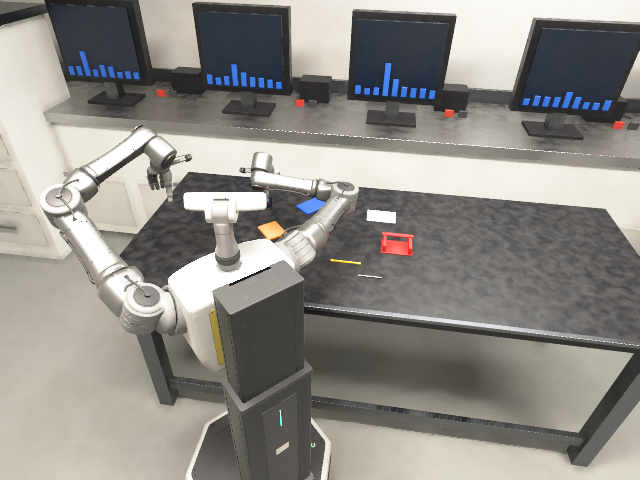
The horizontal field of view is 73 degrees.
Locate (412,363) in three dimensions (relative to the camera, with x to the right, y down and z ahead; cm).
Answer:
(50.7, 67.6, 237.5)

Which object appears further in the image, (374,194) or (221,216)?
(374,194)

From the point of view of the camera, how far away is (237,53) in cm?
252.2

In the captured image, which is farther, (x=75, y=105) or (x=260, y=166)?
(x=75, y=105)

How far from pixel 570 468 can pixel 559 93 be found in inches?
74.80

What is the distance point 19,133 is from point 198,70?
3.835 feet

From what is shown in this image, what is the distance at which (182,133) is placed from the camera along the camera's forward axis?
2.684 metres

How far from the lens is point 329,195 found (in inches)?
63.98

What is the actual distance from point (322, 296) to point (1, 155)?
222.6 centimetres

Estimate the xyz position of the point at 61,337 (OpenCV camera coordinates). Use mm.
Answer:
(-1473, 555, 2471)

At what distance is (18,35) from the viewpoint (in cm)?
246.5

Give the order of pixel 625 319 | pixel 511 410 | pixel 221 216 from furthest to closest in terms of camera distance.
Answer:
1. pixel 511 410
2. pixel 625 319
3. pixel 221 216

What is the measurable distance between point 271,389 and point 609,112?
8.013 feet

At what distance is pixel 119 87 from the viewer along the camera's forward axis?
281.4 cm

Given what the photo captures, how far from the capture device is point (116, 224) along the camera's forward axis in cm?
319.1

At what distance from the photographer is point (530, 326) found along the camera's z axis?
1472 millimetres

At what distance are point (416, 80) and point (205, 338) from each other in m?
1.974

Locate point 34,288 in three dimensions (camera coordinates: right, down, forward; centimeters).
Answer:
(-183.4, 31.2, 278.6)

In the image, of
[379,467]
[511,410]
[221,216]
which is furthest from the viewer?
[511,410]

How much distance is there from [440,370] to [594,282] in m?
0.959

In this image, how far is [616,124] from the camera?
247.2cm

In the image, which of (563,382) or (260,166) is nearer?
(260,166)

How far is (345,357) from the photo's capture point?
239.8cm
